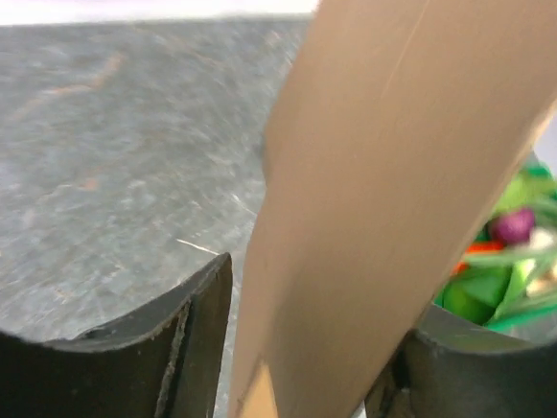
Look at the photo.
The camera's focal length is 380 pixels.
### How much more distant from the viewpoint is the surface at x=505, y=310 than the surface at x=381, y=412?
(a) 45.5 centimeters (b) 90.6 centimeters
(a)

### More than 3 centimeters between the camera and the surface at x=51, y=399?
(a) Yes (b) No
(a)

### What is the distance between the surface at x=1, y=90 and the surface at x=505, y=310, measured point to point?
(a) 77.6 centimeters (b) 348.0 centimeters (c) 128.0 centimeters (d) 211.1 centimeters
(a)

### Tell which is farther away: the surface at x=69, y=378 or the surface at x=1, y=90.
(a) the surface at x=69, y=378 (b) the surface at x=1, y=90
(b)

